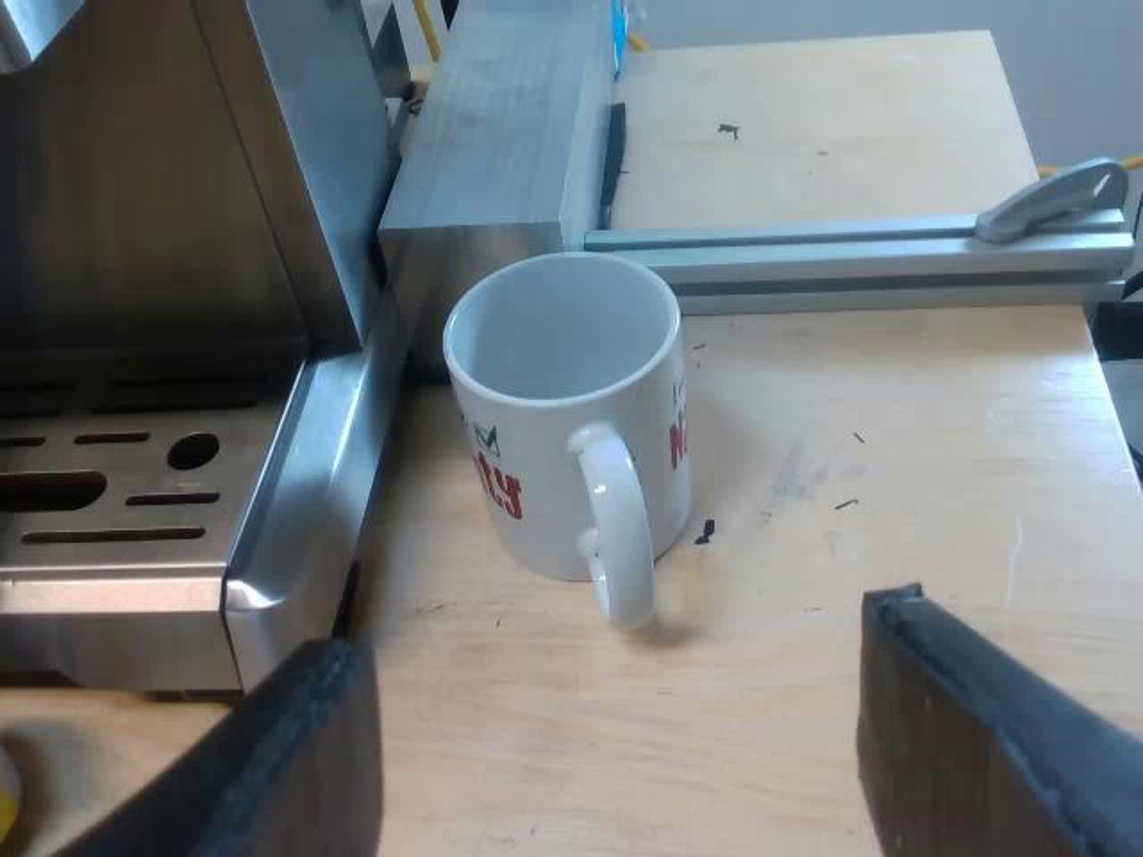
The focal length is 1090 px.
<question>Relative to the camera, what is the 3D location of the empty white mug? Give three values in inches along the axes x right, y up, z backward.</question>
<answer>[-0.4, 0.2, -13.7]</answer>
